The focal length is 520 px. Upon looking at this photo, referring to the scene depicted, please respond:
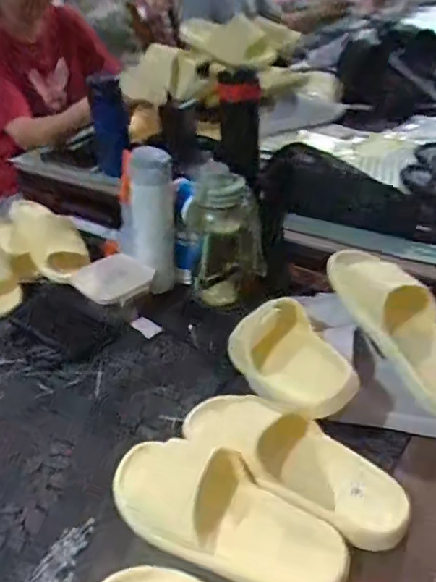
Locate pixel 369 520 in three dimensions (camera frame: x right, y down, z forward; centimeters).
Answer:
(14.3, 21.8, 48.7)

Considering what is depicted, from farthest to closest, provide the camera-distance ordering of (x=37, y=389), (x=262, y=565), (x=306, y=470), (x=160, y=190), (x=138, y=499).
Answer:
(x=160, y=190) → (x=37, y=389) → (x=306, y=470) → (x=138, y=499) → (x=262, y=565)

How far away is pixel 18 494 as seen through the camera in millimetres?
560

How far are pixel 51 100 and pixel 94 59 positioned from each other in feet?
0.654

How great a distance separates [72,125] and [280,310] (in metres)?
0.784

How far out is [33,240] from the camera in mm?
934

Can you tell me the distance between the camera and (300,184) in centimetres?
82.0

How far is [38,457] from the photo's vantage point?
1.970ft

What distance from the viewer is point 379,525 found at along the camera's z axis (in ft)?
1.587

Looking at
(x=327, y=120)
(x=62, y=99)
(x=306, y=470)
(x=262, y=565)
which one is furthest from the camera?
(x=62, y=99)

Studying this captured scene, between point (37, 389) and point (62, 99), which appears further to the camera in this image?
point (62, 99)

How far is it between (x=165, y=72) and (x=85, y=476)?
2.940 feet

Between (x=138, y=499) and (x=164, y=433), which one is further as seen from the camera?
(x=164, y=433)

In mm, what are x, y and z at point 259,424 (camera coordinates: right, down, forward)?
(44, 143, 552)

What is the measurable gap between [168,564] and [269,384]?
0.221 metres

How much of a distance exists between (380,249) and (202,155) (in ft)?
1.602

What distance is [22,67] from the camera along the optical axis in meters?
1.440

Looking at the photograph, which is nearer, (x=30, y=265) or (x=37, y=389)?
(x=37, y=389)

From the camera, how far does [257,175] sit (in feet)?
2.735

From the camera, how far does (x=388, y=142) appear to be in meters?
1.047

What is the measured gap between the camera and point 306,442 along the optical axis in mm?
582

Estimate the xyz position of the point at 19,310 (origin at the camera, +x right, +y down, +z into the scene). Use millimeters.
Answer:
(-322, 32, 833)

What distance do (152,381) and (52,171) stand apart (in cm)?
60.3
